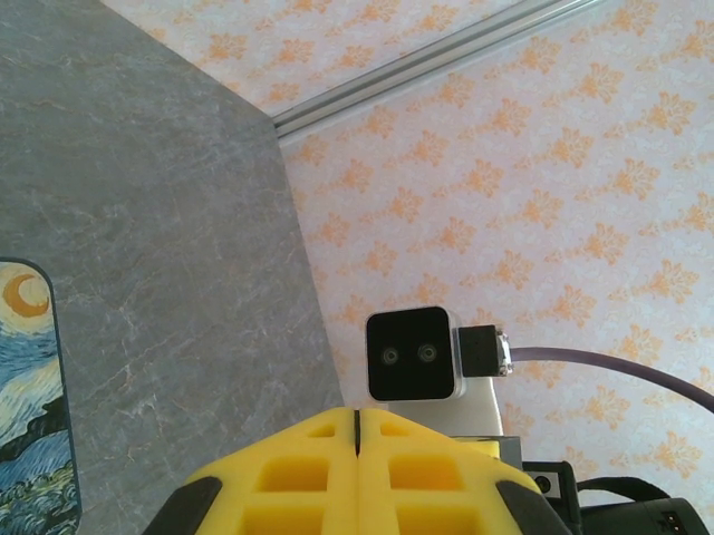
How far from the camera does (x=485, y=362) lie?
18.9 cm

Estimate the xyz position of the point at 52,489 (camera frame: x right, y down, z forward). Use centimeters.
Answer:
(-12.6, 9.3, 18.3)

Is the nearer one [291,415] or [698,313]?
[291,415]

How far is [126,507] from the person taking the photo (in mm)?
289

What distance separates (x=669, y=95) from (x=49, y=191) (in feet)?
2.311

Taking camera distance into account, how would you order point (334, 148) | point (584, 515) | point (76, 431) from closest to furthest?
point (584, 515) < point (76, 431) < point (334, 148)

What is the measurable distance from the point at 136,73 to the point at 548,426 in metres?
0.662

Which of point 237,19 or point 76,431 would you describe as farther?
point 237,19

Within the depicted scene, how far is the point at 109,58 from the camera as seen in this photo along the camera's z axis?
398 mm

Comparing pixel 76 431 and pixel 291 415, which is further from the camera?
pixel 291 415

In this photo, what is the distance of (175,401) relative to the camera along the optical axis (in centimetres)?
35.4

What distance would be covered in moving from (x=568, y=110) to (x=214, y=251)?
20.23 inches

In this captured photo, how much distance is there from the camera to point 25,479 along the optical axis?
0.175 metres

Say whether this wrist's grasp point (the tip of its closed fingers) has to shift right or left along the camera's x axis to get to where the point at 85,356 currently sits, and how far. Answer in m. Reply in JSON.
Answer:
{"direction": "left", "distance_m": 0.181}

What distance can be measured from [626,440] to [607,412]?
0.041 m

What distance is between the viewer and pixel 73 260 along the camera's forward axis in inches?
12.01

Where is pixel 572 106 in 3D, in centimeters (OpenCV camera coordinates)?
(31.0, -22.7, 60.9)

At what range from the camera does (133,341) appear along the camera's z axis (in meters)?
0.333

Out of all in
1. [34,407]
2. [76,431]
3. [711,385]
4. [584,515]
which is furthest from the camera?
[711,385]

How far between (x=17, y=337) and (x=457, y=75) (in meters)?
0.651

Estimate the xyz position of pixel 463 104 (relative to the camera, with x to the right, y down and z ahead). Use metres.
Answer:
(0.169, -0.248, 0.659)

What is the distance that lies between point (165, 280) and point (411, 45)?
496mm

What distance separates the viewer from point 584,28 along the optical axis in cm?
60.4

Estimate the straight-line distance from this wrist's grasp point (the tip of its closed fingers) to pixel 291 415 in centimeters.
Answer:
44.1

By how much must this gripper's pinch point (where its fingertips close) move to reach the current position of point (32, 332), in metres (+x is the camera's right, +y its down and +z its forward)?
(-0.143, -0.006, 0.099)

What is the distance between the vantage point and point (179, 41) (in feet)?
1.655

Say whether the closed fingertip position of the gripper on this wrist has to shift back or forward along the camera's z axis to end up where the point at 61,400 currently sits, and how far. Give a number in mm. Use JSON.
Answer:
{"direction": "forward", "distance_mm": 103}
